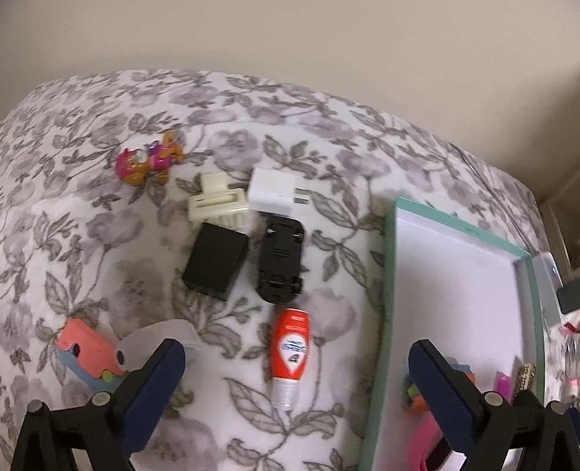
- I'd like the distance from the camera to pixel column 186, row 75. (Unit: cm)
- 39.6 cm
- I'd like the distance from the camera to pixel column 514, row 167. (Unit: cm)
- 40.5 cm
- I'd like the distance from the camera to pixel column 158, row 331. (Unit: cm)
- 14.8 cm
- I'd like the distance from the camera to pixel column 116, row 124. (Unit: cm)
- 31.2 cm
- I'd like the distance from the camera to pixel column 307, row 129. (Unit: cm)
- 33.8 cm
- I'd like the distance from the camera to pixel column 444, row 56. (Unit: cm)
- 30.9 cm
